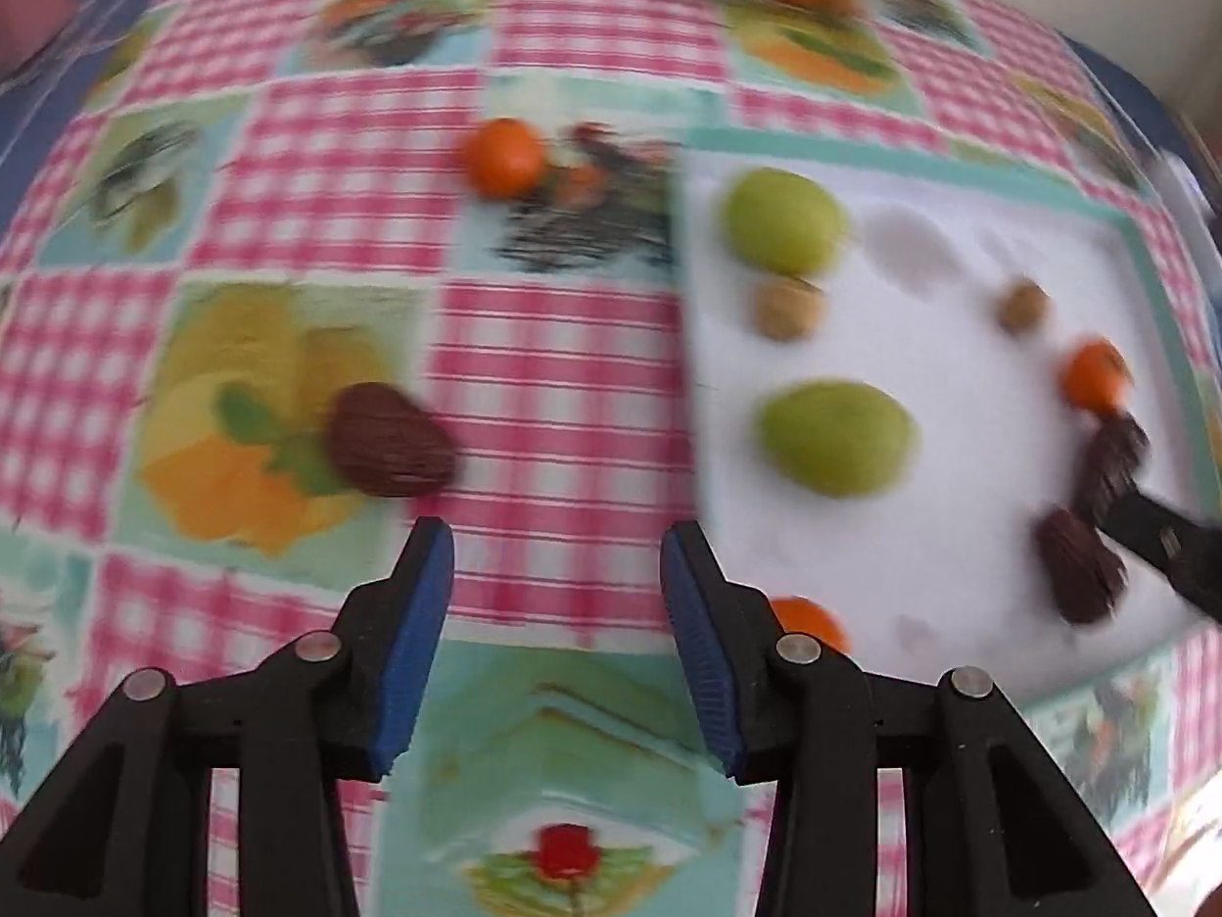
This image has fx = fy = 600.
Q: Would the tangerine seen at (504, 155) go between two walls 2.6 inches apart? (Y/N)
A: Y.
